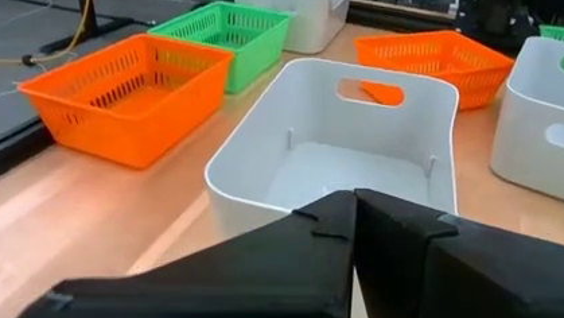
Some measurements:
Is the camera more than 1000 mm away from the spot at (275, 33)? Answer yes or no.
no

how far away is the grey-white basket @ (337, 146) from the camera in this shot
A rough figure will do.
406 mm

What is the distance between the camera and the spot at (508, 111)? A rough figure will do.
352 mm

